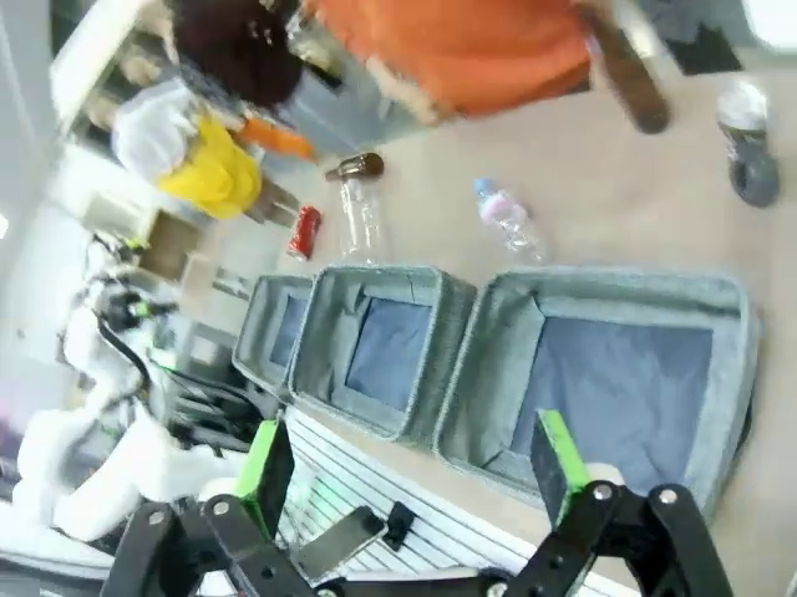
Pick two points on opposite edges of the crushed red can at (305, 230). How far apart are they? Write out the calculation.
True size ≈ 12.4 cm
Edges: (297, 257), (313, 208)
Apparent size = √((313 − 297)² + (257 − 208)²) = 52 px
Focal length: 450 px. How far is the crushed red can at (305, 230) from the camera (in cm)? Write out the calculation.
Depth = focal length × true size ÷ apparent size = 450 × 12.4 ÷ 52 = 107.3 cm
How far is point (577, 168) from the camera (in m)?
0.548
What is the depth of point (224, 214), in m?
2.420
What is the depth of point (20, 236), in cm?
361.6
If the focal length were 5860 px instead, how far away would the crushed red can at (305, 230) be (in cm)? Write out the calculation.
Depth = focal length × true size ÷ apparent size = 5860 × 12.4 ÷ 52 = 1397.4 cm
